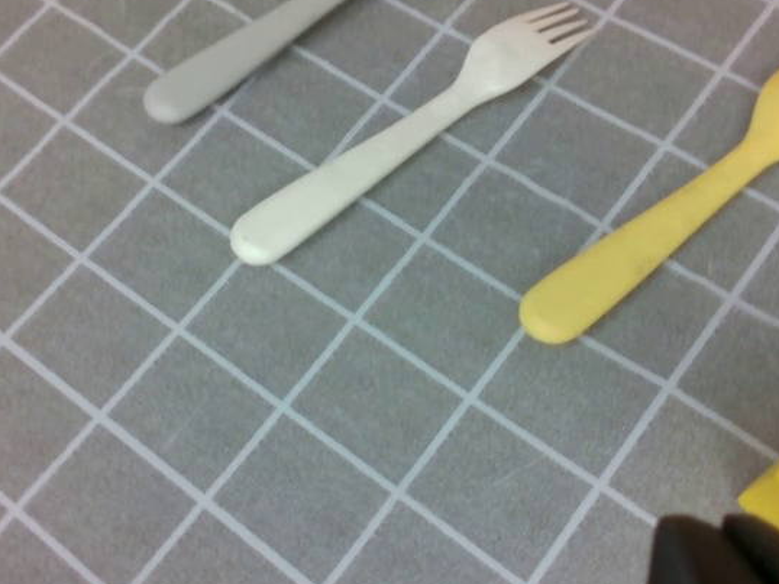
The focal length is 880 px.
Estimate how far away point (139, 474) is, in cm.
28.6
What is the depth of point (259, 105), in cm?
33.6
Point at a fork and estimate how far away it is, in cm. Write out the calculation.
Position in the image: (514, 49)
Opposite edges: (235, 251), (574, 7)
Span in pixels = √((574 − 235)² + (251 − 7)²) = 418 px
Physical span ≈ 16.2 cm
Depth = focal length × physical span / span in pixels = 880 × 16.2 / 418 = 34.1 cm
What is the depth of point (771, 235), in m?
0.30
